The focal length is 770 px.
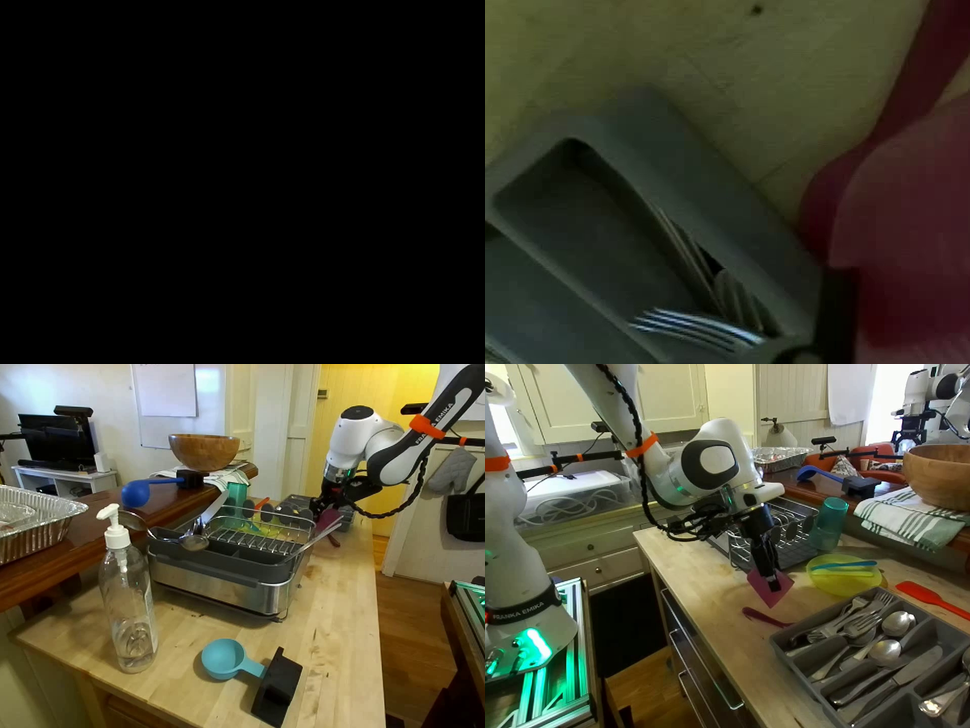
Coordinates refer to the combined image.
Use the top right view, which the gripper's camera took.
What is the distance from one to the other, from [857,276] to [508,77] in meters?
0.17

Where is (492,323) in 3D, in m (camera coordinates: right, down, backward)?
(-0.085, 0.053, -0.302)

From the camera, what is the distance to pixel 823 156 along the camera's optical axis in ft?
0.81

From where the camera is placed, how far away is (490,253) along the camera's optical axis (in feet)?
1.01

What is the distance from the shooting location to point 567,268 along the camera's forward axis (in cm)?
25.9

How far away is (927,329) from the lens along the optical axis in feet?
0.44

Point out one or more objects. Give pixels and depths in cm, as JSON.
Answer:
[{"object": "grey cutlery tray", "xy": [706, 166], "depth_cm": 24.7}]

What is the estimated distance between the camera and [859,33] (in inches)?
8.50

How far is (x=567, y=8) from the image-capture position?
0.25 meters

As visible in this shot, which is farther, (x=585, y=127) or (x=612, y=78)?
(x=612, y=78)

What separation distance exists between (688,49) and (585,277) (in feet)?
0.27

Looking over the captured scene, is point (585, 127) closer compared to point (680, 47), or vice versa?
point (585, 127)

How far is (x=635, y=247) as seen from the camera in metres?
0.28

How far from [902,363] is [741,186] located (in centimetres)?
11.8

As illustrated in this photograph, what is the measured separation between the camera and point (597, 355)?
32.0 cm

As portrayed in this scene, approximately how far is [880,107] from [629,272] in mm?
104

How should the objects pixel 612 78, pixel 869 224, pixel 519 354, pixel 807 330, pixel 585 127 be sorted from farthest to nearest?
pixel 519 354, pixel 612 78, pixel 807 330, pixel 585 127, pixel 869 224

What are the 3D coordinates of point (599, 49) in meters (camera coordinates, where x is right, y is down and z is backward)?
(-0.039, -0.041, -0.255)
